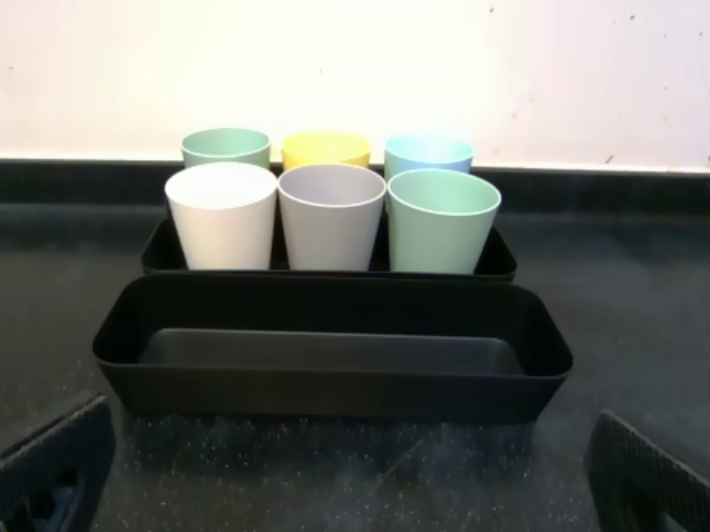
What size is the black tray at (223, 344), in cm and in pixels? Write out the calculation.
Physical size ≈ 26.0 cm
Edges: (95, 340), (570, 352)
Apparent size = √((570 - 95)² + (352 - 340)²) = 475 px
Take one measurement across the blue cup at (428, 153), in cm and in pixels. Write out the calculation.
Physical size ≈ 7.4 cm
Edges: (384, 159), (472, 149)
Apparent size = √((472 - 384)² + (159 - 149)²) = 89 px
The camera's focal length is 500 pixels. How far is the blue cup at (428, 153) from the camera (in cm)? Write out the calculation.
Distance from the camera = focal length · physical size / apparent size = 500 · 7.4 / 89 = 41.6 cm
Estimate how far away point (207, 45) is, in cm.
43.1
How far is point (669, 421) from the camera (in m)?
0.29
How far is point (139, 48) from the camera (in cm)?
43.5
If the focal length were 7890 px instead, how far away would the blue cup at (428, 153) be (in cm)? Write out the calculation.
Distance from the camera = focal length · physical size / apparent size = 7890 · 7.4 / 89 = 656.0 cm
